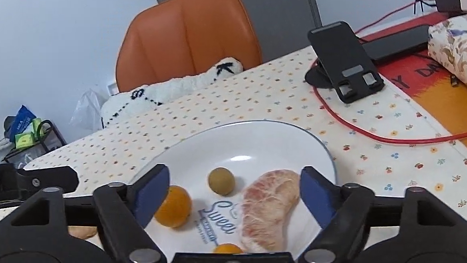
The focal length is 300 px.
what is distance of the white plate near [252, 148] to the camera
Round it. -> ~30 cm
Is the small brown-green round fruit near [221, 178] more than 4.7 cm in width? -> No
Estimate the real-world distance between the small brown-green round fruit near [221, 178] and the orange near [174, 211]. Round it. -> ~5 cm
